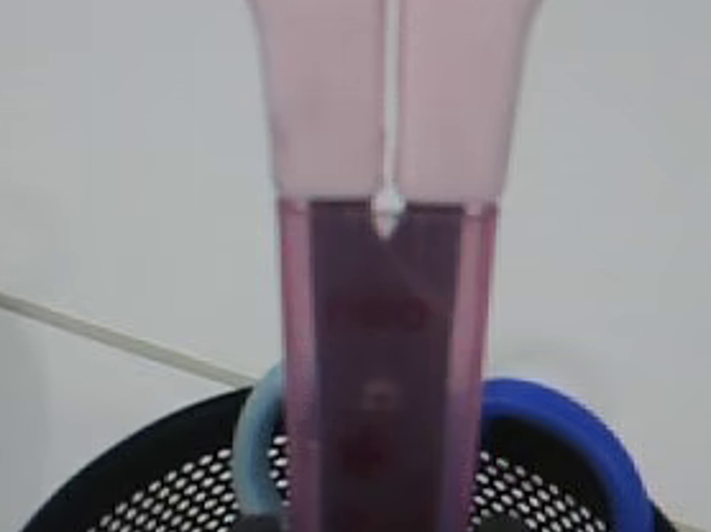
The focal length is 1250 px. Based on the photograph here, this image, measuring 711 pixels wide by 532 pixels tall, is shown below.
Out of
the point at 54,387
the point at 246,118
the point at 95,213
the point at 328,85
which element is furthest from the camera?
the point at 246,118

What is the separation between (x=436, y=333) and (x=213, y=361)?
0.709 feet

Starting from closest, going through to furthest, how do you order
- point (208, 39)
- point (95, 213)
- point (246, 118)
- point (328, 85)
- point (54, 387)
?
point (328, 85), point (54, 387), point (95, 213), point (246, 118), point (208, 39)

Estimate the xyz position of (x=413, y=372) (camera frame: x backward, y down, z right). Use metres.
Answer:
(-0.107, 0.009, 0.005)

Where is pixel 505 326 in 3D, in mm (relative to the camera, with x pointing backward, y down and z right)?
(-328, 16, 39)

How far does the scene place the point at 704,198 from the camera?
372 mm

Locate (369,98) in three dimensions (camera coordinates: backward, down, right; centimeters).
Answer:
(-10.0, -1.3, 0.1)

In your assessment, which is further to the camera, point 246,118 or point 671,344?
point 246,118

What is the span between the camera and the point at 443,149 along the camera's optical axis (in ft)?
0.33

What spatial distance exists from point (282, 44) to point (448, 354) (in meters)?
0.03

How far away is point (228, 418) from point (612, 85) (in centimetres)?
28.9

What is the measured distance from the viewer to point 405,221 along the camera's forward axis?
10.3cm

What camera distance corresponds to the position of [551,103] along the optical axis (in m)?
0.41

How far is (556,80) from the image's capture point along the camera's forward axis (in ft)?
1.39

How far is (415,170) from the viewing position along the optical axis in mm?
102

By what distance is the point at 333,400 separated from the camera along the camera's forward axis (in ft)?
0.35

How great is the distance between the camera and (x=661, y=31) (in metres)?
0.45

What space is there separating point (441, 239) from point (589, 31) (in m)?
0.36

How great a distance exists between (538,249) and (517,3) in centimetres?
25.8

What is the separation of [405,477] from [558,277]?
0.24m

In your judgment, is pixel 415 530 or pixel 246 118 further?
pixel 246 118

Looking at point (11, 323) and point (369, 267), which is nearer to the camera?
point (369, 267)

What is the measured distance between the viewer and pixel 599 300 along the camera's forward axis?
0.34 metres
